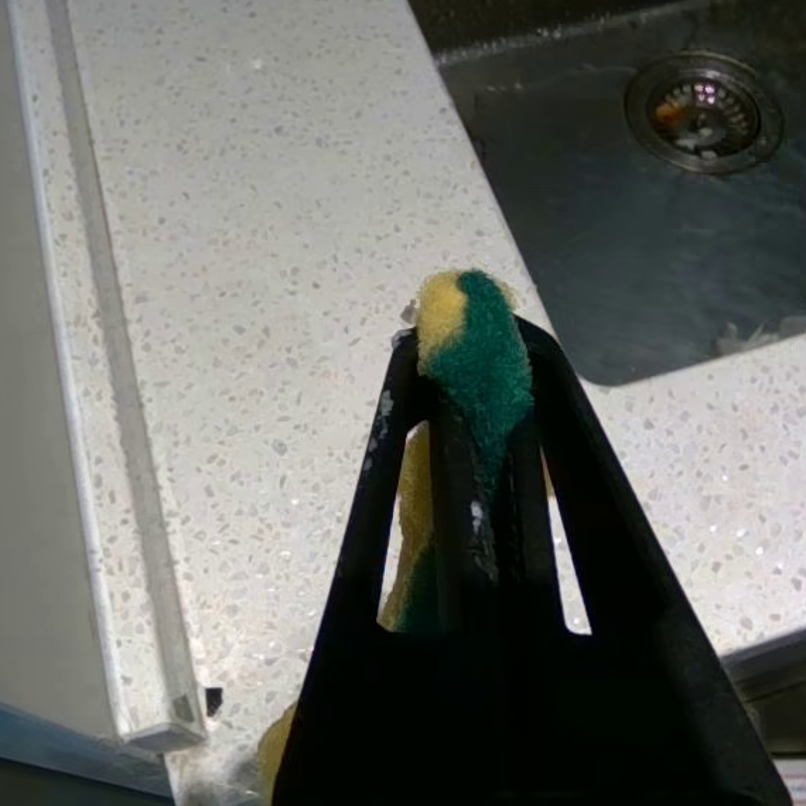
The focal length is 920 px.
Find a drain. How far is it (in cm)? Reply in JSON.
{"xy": [704, 116], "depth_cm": 69.7}
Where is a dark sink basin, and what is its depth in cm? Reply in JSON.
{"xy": [679, 13], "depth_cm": 73.2}
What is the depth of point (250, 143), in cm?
39.7
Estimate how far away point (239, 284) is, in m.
0.36
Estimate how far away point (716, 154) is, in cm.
68.0
